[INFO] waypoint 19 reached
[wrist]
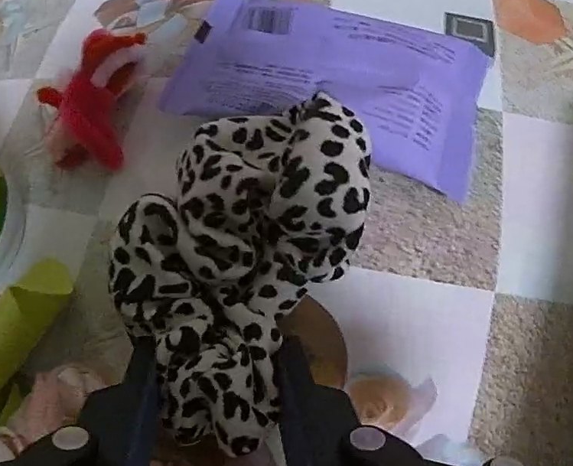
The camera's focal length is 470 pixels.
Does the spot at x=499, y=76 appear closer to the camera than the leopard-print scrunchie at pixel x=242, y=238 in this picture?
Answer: No.
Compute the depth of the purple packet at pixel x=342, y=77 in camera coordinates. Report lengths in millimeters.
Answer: 144 millimeters or so.
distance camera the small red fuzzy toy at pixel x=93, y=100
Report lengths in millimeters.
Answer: I'd say 151 millimeters.
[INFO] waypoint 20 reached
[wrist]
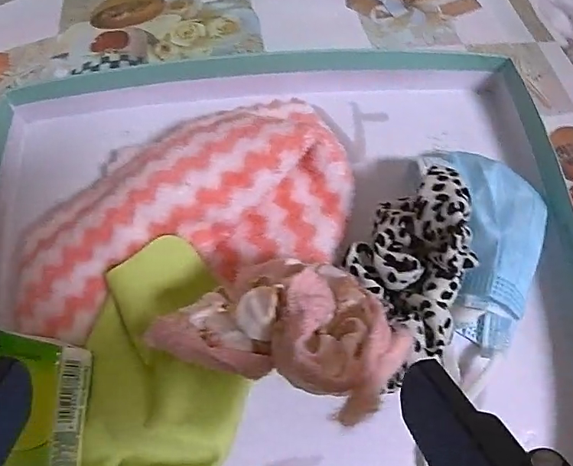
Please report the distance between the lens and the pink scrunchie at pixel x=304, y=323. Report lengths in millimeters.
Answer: Somewhere near 141 millimeters.
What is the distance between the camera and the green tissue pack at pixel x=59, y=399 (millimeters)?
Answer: Depth: 154 millimeters.
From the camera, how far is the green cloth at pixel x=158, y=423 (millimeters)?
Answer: Maybe 161 millimeters.
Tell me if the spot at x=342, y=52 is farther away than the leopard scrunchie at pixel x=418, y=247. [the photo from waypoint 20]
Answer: Yes.
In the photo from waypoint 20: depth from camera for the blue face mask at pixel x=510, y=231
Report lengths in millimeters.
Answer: Around 204 millimeters.
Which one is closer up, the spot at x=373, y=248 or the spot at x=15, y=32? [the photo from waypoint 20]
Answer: The closer one is the spot at x=373, y=248.
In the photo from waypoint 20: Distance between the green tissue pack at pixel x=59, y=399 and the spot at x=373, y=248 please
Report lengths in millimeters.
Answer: The distance is about 139 millimeters.
